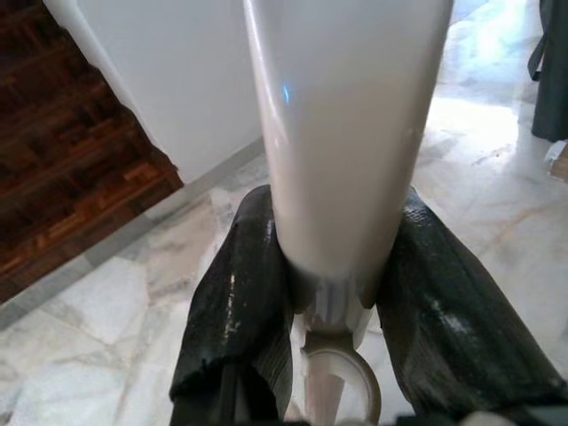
**Question:** Work out how far the surface at (525,235) is from the camera's viewpoint.
A. 1304mm
B. 1868mm
C. 910mm
D. 2676mm
**Answer:** C. 910mm

**Question:** depth of the surface at (312,52)
A. 67mm
B. 33mm
**Answer:** A. 67mm

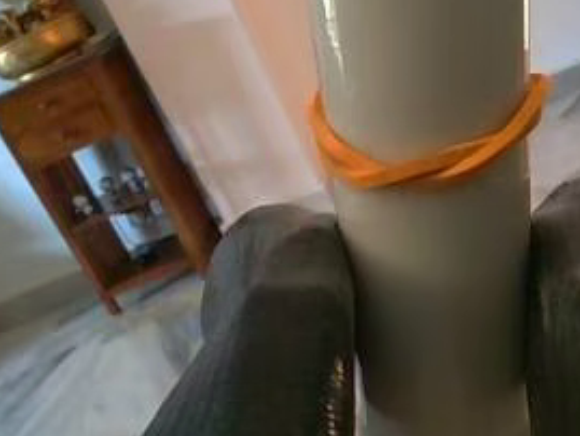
**Question:** Work out how far the surface at (410,365) is from the camera's viewpoint.
A. 130mm
B. 92mm
**Answer:** B. 92mm

**Question:** depth of the surface at (481,426)
A. 138mm
B. 95mm
**Answer:** B. 95mm

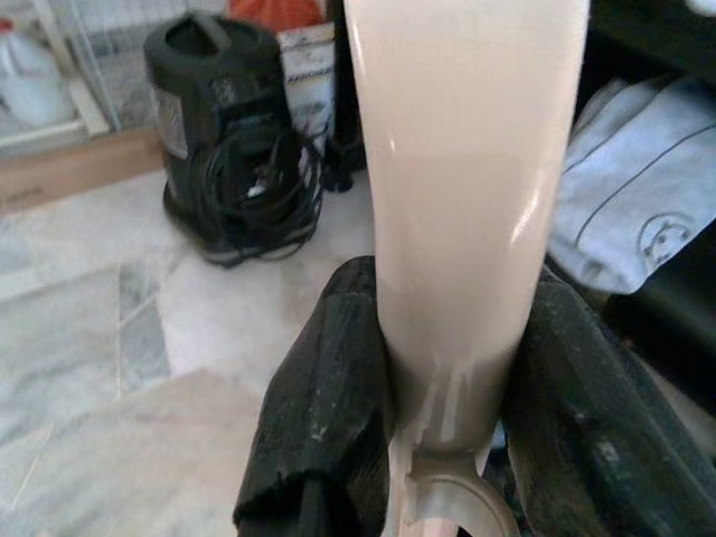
**Question:** Work out how far the surface at (207,180) is from the camera's viewpoint.
A. 381mm
B. 781mm
C. 546mm
**Answer:** B. 781mm

**Question:** depth of the surface at (310,73)
A. 1828mm
B. 1013mm
**Answer:** B. 1013mm

